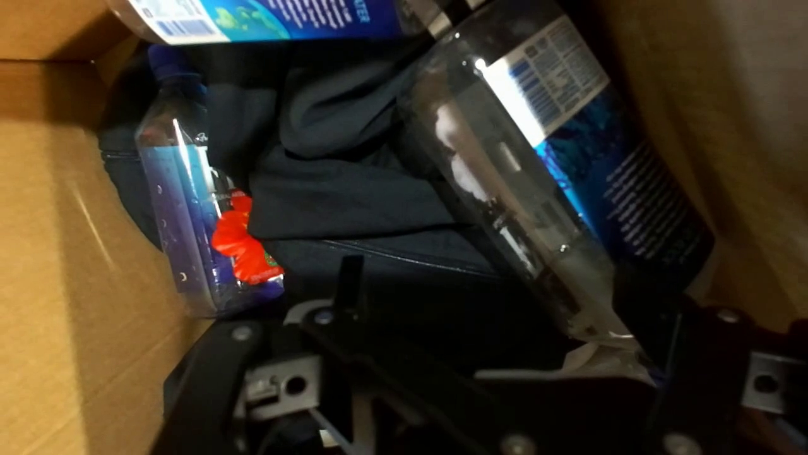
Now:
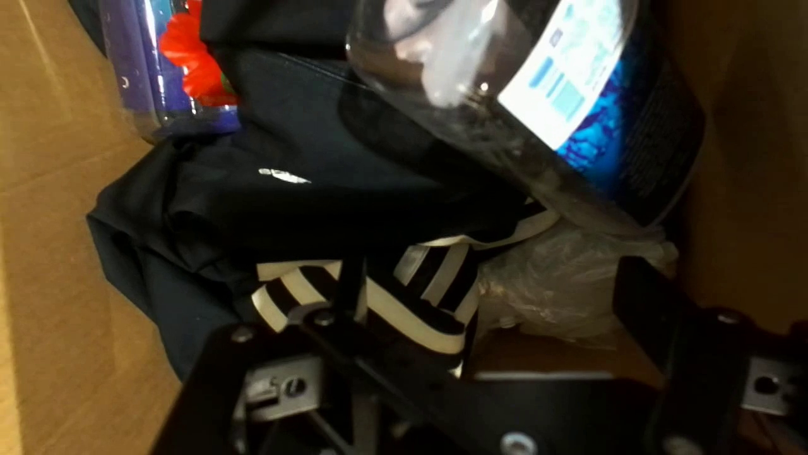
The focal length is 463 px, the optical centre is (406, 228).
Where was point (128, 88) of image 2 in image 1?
[186, 281]
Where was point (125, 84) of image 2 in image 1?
[183, 278]
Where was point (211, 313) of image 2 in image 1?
out of view
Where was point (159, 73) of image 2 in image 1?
[213, 266]
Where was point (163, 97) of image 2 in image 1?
[218, 284]
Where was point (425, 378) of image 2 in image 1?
on the gripper
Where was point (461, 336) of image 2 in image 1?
out of view
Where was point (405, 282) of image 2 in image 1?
hidden
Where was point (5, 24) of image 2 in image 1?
[80, 247]
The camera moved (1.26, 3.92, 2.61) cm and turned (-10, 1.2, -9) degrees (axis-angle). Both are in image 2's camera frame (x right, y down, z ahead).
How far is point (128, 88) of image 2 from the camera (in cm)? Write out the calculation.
Match in image 1: (186, 281)
Lens distortion: small
Corrected for the turn = (186, 281) rotated by (10, -1.2, 9) degrees = (174, 164)
Parallax in y = 164 - 88 = 76 px
Pixels from centre = 164 - 228 = -64 px
Depth = (focal length * move down - pixels from centre * move ahead) / parallax = (463 * 3.92 - (-64) * 2.61) / 76 = (1814.96 - (-167.04)) / 76 = 1982 / 76 = 26.1 cm
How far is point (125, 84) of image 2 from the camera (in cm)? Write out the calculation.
Match in image 1: (183, 278)
Lens distortion: small
Corrected for the turn = (183, 278) rotated by (10, -1.2, 9) degrees = (171, 161)
Parallax in y = 161 - 84 = 77 px
Pixels from centre = 161 - 228 = -67 px
Depth = (focal length * move down - pixels from centre * move ahead) / parallax = (463 * 3.92 - (-67) * 2.61) / 77 = (1814.96 - (-174.87)) / 77 = 1989.83 / 77 = 25.8 cm
